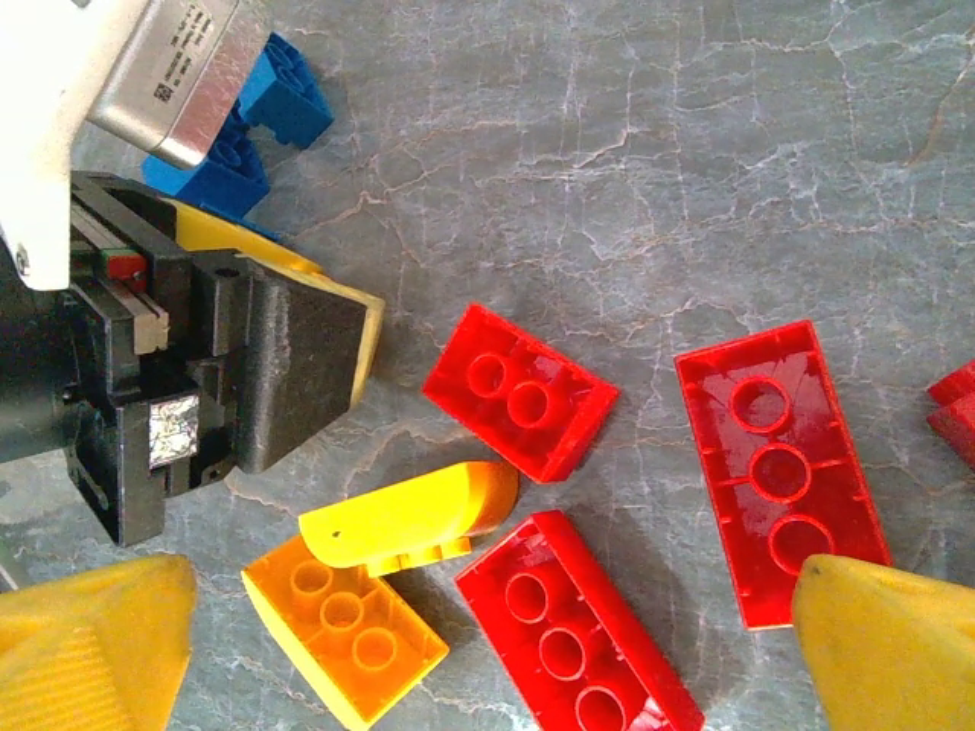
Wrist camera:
[request] Viewed upside down, would the curved yellow lego at <412, 518> look lower in the photo than the red legos?
[reply] Yes.
[request] Keeping the curved yellow lego at <412, 518> visible while masking the red legos, from which side of the image should a card slide in: right or left?
[reply] Right.
[request] After rotating this photo by 360 degrees, is the curved yellow lego at <412, 518> to the right or left of the red legos?
[reply] Left.
